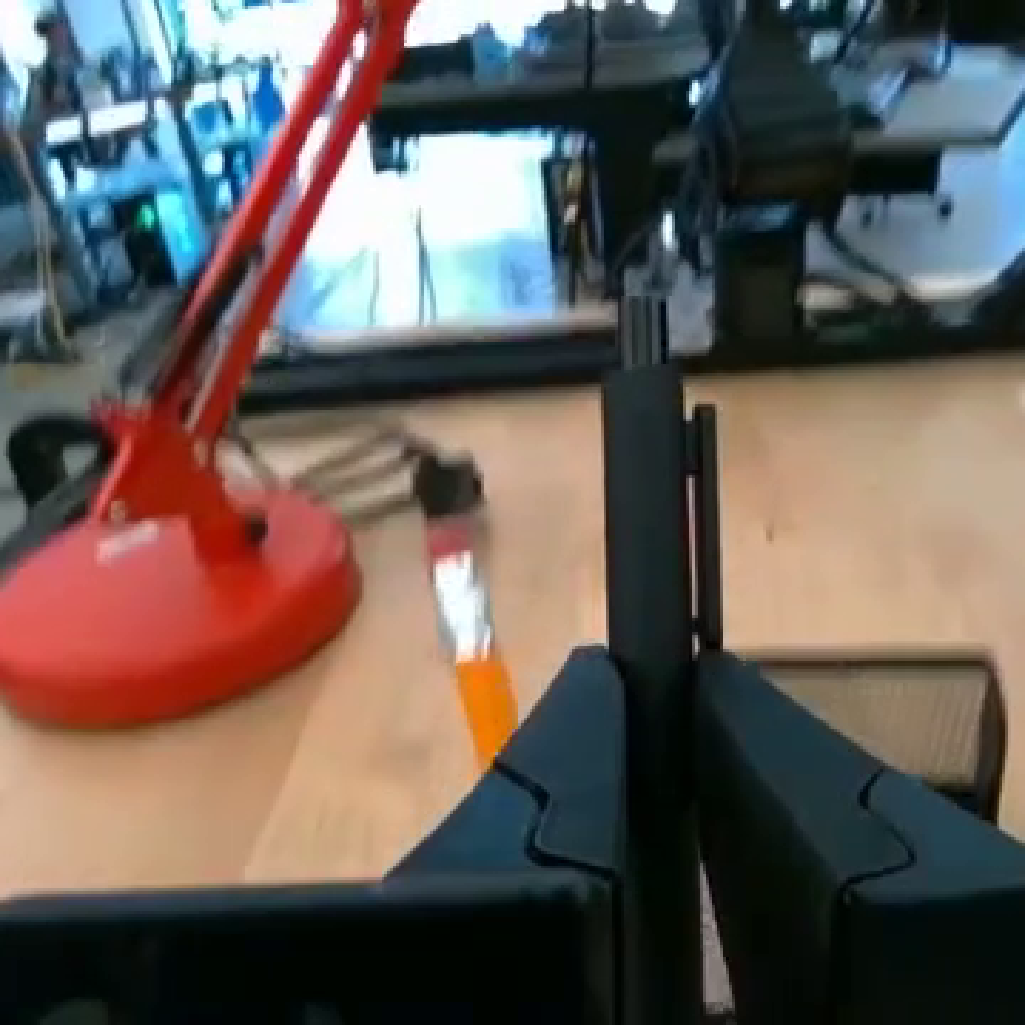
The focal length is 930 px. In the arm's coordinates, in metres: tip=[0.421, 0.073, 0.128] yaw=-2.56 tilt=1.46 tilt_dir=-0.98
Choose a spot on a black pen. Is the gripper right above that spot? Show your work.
Black pen: at (642, 485)
Where the gripper would land: (656, 682)
Offset right in the picture ≈ 0.001 m
Offset up in the picture ≈ 0.002 m
Picture right, in the arm's axes = (cos(yaw), sin(yaw)) = (cos(-2.56), sin(-2.56)) = (-0.836, -0.549)
Picture up, in the arm's axes = (-sin(yaw), cos(yaw)) = (0.549, -0.836)
Move = offset right × picture right + offset up × picture up = 0.001 × (-0.836, -0.549) + 0.002 × (0.549, -0.836) = (0.000, -0.002) m
Target = tip + move = (0.421, 0.073) + (0.000, -0.002) = (0.421, 0.071) m
Distance to move = √(0.000² + (-0.002)²) = 0.002 m
Lined up (within 0.02 m)? 0.002 < 0.02, so yes
